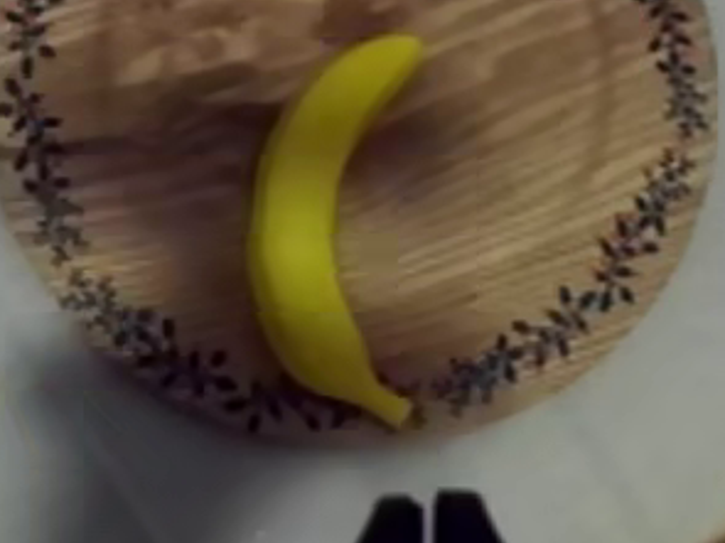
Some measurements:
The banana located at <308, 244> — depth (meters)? 0.33 m
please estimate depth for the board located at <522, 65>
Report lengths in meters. 0.38 m
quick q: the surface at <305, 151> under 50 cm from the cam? yes
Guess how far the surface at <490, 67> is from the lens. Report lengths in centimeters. 38 cm
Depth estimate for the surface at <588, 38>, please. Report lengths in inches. 15 in
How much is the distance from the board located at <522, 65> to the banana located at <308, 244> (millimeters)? 124 mm
